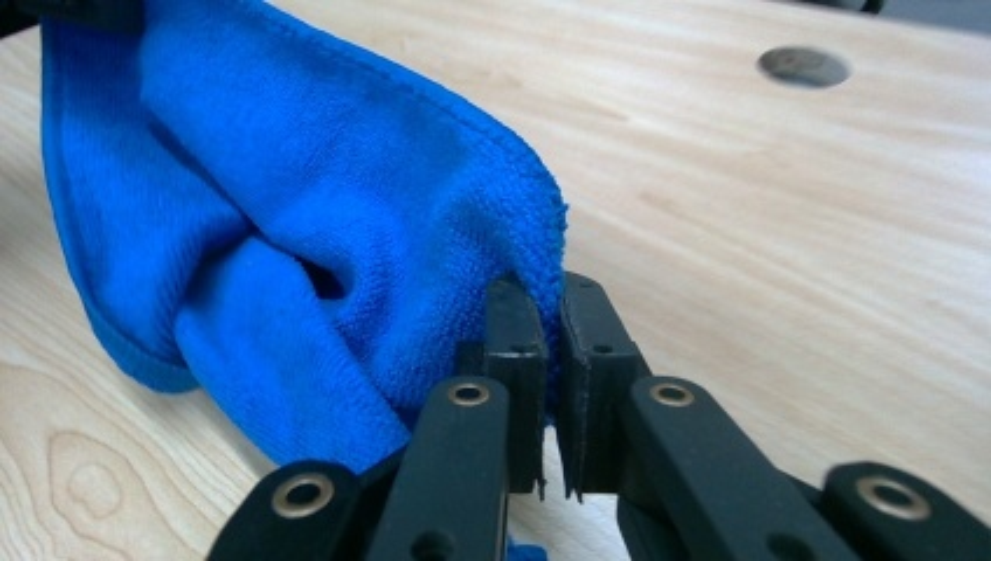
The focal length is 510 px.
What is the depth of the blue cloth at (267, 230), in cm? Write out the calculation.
Real span ≈ 13.9 cm
Edges: (173, 392), (371, 53)
Apparent span = √((371 - 173)² + (392 - 53)²) = 393 px
Distance from the camera = focal length · real span / apparent span = 510 · 13.9 / 393 = 18.0 cm
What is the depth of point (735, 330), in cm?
18.9
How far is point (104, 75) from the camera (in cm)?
19.8
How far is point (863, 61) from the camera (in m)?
0.302
